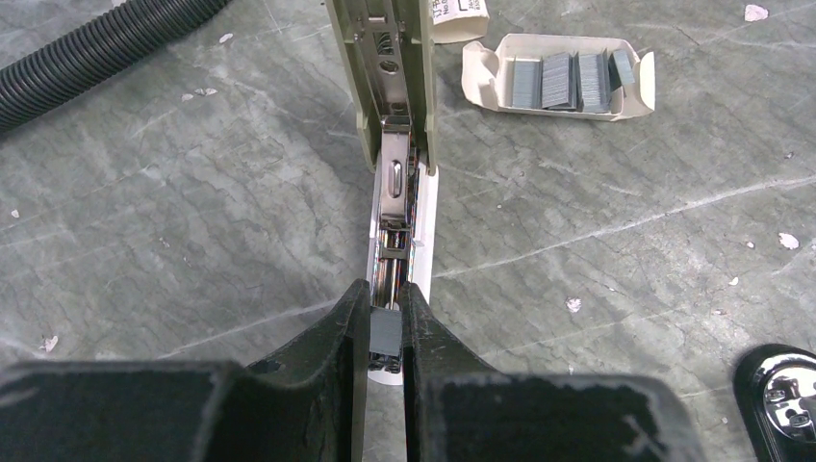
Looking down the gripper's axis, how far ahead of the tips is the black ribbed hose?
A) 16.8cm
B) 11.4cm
B
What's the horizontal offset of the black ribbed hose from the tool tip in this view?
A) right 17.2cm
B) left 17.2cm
B
